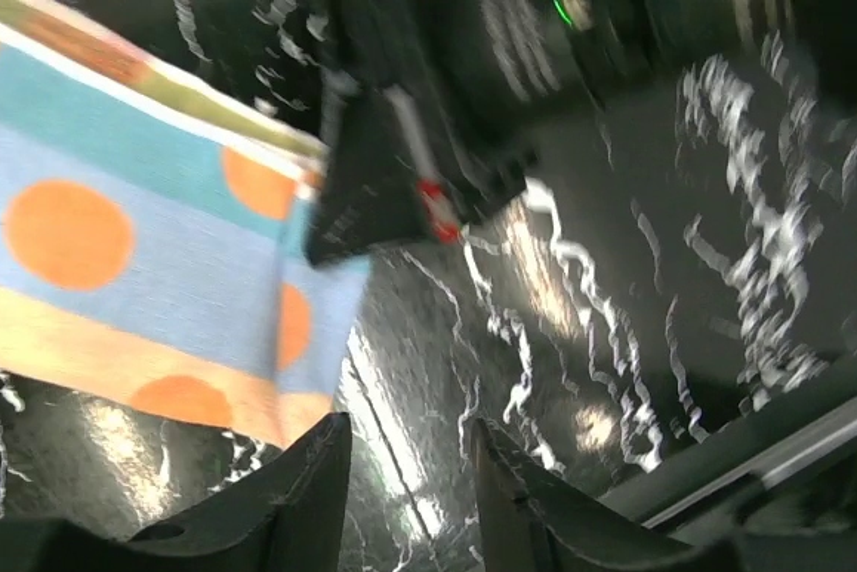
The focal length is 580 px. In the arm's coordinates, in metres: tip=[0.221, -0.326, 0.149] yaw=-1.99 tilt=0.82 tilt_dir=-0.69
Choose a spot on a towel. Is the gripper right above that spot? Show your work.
Towel: at (125, 265)
Where the gripper would land: (335, 379)
Error right in the picture ≈ -0.090 m
Error up in the picture ≈ 0.050 m
Picture right, in the arm's axes = (cos(yaw), sin(yaw)) = (cos(-1.99), sin(-1.99)) = (-0.407, -0.913)
Picture up, in the arm's axes = (-sin(yaw), cos(yaw)) = (0.913, -0.407)
Move = error right × picture right + error up × picture up = -0.090 × (-0.407, -0.913) + 0.050 × (0.913, -0.407) = (0.082, 0.062) m
New position = tip + move = (0.221, -0.326) + (0.082, 0.062) = (0.303, -0.264) m
Length of the move = √(0.082² + 0.062²) = 0.103 m
Lined up (within 0.02 m)? 0.103 ≥ 0.02, so no
